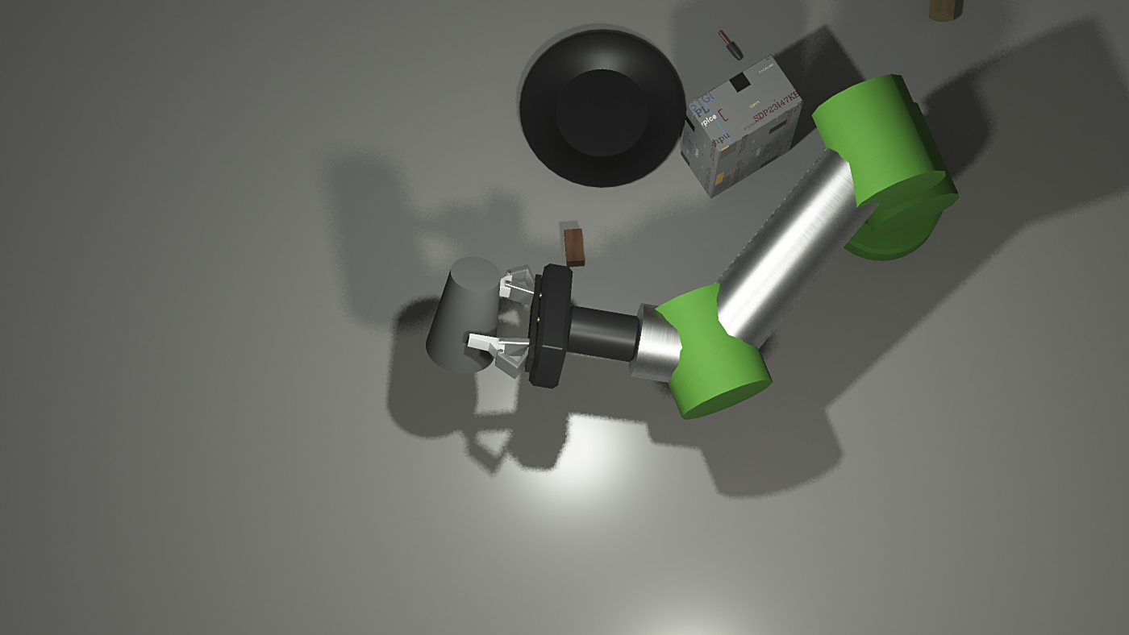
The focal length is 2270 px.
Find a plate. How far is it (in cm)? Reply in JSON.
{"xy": [601, 109], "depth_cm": 242.3}
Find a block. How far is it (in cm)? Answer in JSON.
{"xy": [574, 247], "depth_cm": 236.7}
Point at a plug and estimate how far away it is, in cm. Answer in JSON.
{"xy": [731, 47], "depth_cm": 243.3}
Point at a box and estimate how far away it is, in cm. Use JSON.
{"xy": [740, 126], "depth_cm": 224.9}
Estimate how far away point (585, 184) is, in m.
2.391
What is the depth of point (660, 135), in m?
2.408
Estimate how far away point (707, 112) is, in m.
2.252
